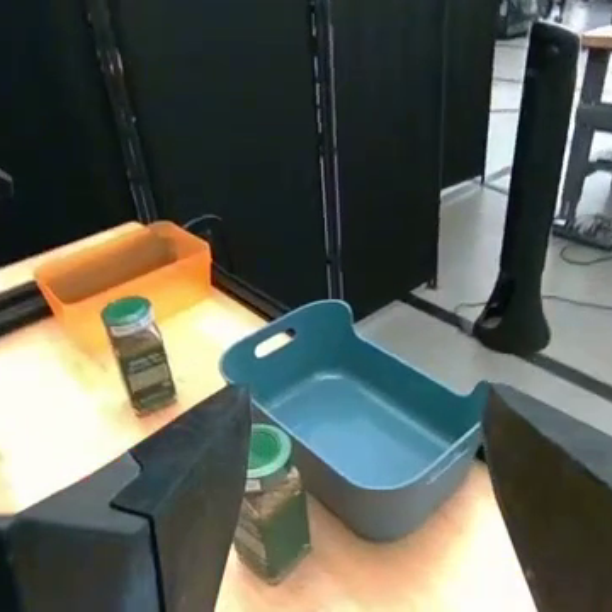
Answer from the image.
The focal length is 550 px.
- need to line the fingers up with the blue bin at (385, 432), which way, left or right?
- Right.
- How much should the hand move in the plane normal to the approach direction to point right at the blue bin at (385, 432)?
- 2.0 in to the right, then 8.4 in down.
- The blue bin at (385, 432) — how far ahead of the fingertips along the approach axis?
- 12.4 in.
